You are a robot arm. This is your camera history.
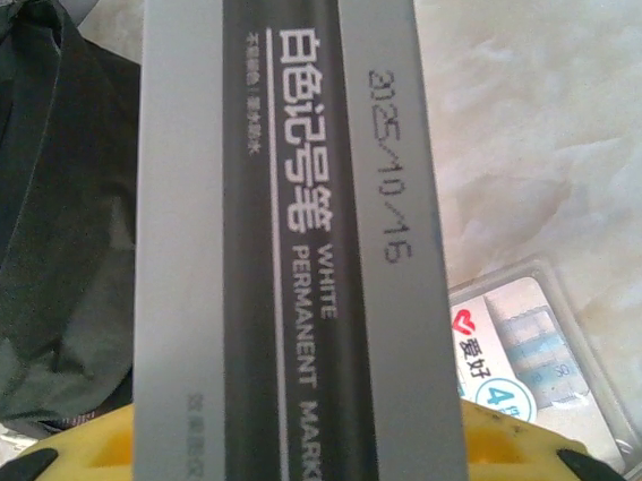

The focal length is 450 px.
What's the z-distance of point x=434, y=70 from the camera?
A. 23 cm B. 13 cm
A

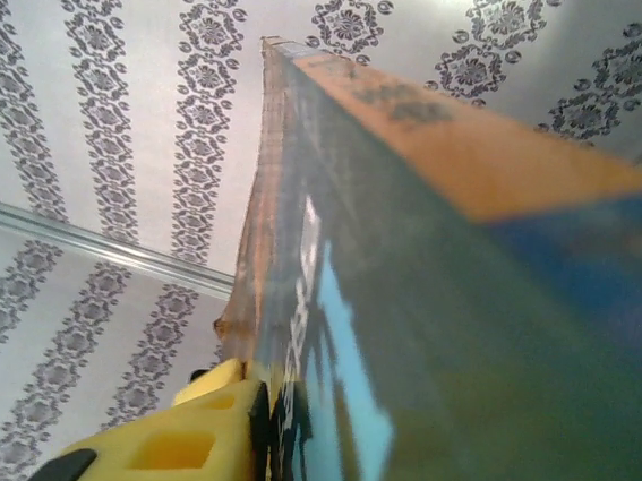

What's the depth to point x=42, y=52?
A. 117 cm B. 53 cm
B

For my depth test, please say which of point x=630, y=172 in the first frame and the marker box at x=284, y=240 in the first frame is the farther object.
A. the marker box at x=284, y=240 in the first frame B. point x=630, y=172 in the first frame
B

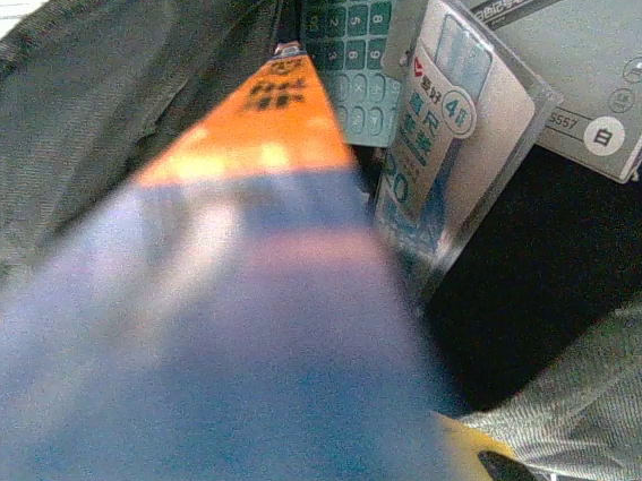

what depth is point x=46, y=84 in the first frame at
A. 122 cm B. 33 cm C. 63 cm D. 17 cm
B

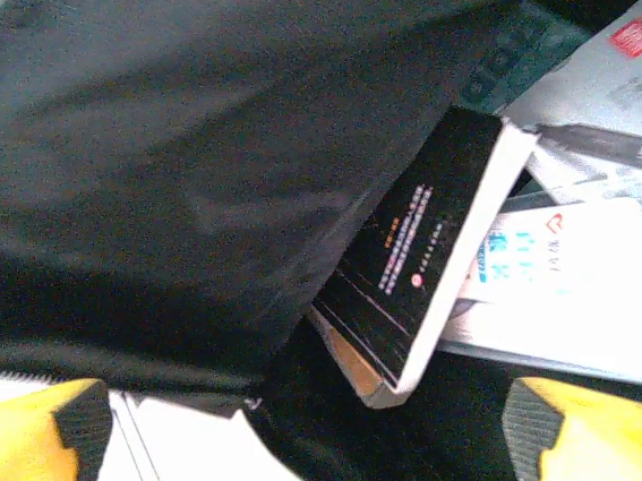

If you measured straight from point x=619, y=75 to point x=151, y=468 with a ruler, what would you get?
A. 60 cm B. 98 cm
A

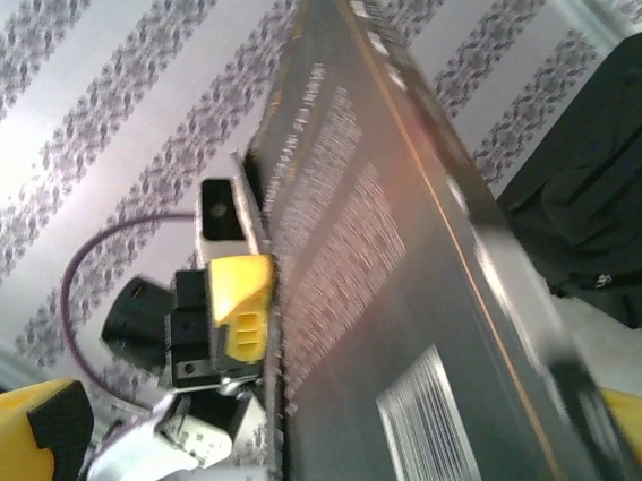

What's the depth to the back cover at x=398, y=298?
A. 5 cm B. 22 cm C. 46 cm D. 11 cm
D

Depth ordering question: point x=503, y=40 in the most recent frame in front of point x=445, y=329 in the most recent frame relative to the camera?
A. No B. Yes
A

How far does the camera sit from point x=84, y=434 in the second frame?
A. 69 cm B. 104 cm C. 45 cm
A

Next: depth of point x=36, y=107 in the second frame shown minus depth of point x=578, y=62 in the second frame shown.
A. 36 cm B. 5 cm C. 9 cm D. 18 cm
D

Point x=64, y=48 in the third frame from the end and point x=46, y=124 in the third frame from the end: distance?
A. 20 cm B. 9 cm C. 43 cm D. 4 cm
D

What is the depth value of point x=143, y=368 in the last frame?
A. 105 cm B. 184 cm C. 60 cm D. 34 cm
D

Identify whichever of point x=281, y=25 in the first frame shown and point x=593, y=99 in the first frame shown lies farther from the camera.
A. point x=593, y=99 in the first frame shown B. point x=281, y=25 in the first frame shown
A

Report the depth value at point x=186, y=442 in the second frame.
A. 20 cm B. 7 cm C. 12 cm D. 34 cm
B

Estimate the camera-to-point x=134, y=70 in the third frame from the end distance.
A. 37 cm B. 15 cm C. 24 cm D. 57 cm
C

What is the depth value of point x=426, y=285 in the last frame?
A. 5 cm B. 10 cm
B

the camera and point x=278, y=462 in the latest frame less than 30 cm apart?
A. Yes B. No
A

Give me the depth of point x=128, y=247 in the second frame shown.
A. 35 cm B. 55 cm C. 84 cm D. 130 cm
C

